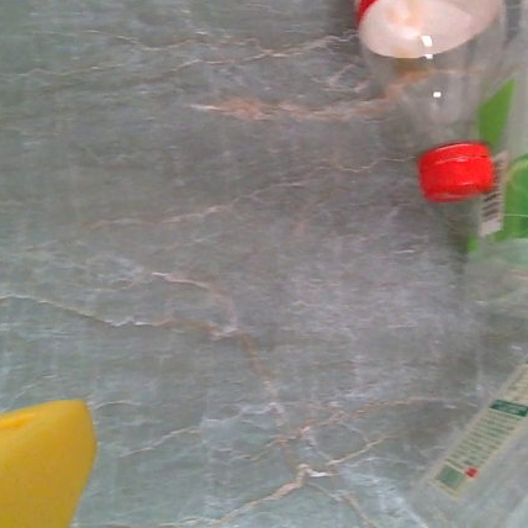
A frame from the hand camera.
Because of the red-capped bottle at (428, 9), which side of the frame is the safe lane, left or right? left
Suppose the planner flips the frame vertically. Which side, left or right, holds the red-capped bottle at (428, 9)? right
